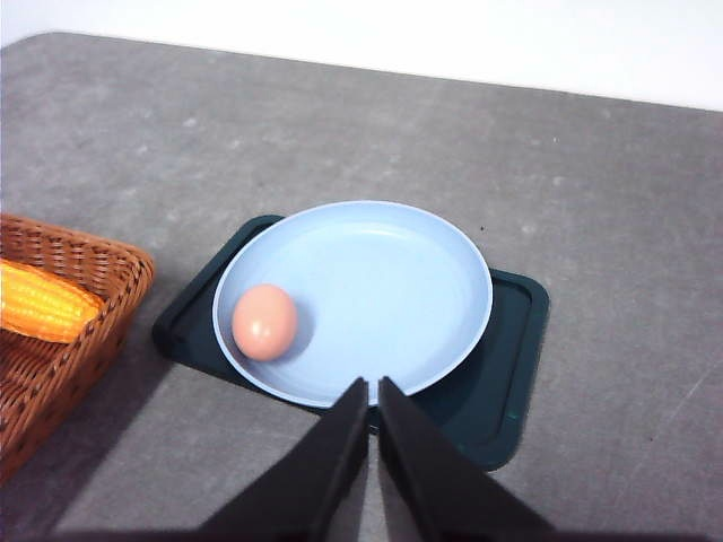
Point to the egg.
(264, 322)
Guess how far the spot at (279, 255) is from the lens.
41.3 centimeters
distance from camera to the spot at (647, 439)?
31.2 centimeters
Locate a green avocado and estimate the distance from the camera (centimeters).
not in the image
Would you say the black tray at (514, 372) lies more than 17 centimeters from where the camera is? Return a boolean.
true
